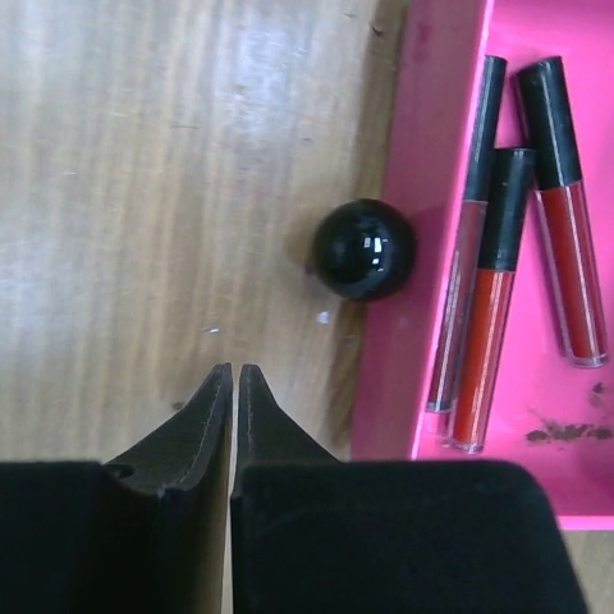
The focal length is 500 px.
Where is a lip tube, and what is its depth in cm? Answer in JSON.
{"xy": [541, 82], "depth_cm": 15.1}
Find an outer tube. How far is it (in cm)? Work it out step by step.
Location: (481, 150)
Opposite edges: (438, 410), (498, 57)
Span in pixels = √((498 - 438)² + (410 - 57)²) = 358 px
Physical span ≈ 10.9 cm
Distance from the camera = focal length × physical span / span in pixels = 500 × 10.9 / 358 = 15.2 cm
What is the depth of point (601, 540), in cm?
22.9
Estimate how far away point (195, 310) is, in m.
0.168
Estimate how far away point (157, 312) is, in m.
0.166
